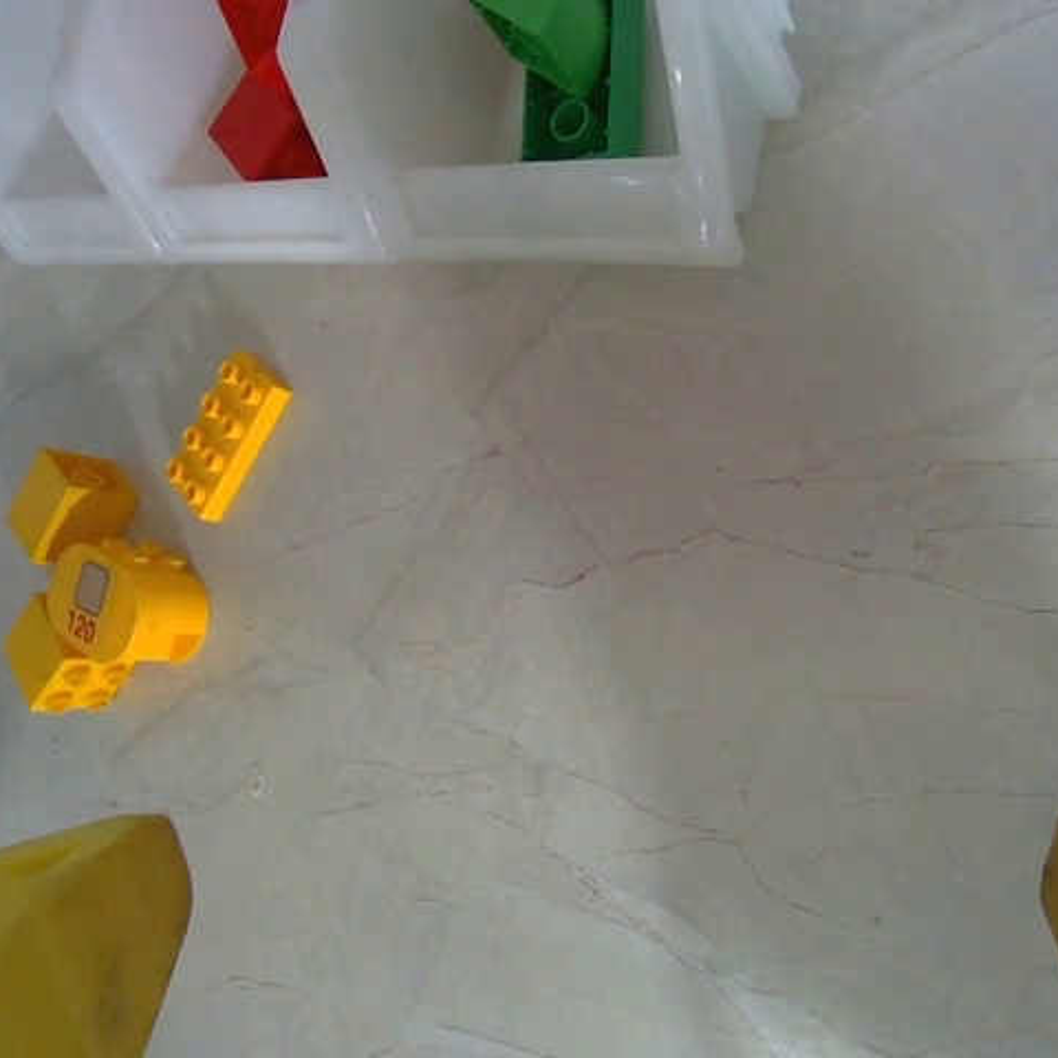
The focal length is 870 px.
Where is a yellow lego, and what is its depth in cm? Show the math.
Pixel: (241, 413)
Edges: (188, 503), (264, 367)
Span in pixels = sqrt((264 - 188)^2 + (503 - 367)^2) = 156 px
Physical span: about 6.5 cm
Distance from the camera = focal length * physical span / span in pixels = 870 * 6.5 / 156 = 36.2 cm
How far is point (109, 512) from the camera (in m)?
0.38
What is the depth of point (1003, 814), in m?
0.20
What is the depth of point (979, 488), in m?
0.22
